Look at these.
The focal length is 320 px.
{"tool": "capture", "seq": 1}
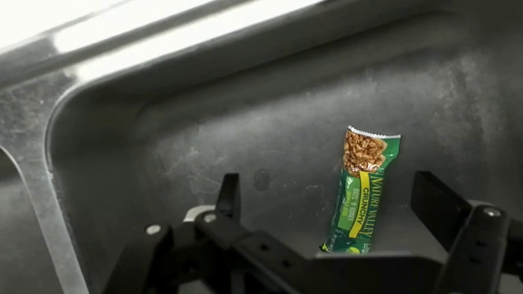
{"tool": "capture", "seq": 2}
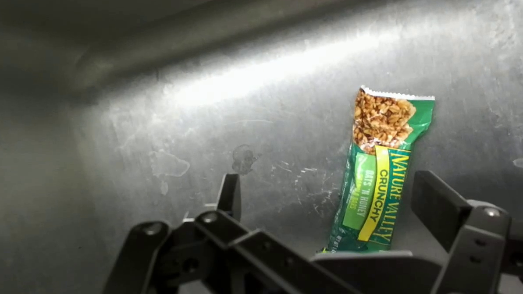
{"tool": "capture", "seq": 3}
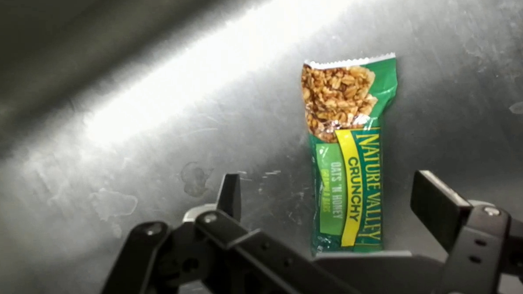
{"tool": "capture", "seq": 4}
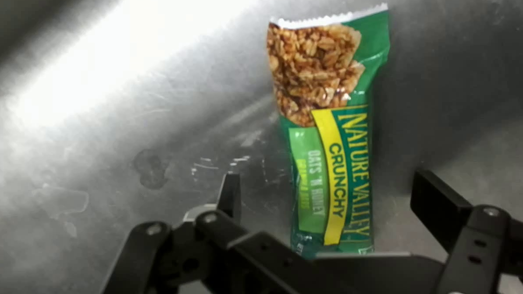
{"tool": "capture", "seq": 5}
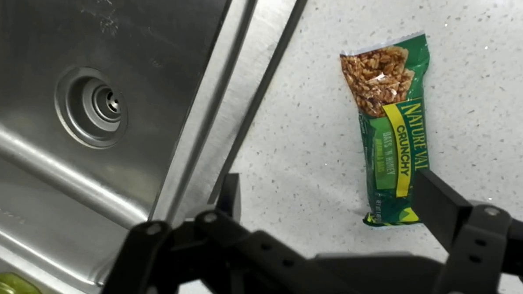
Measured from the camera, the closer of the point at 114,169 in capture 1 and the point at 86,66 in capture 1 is the point at 86,66 in capture 1.
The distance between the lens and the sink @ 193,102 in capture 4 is 166 millimetres.
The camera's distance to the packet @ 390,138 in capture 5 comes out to 207 millimetres.
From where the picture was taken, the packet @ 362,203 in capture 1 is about 301 millimetres away.
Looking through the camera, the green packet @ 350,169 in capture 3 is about 171 millimetres away.
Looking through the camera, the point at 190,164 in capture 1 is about 351 millimetres away.
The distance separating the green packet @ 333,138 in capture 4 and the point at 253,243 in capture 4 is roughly 63 millimetres.
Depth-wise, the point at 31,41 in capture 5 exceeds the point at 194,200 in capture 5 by 142 millimetres.
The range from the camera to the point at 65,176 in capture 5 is 477 millimetres.
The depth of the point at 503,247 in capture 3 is 88 millimetres.
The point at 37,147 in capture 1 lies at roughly 241 millimetres from the camera.
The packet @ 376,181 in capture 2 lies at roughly 213 millimetres from the camera.
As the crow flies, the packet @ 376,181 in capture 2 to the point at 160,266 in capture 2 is 157 millimetres.
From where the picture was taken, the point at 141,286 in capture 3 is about 82 millimetres away.
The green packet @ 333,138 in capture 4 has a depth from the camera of 136 millimetres.
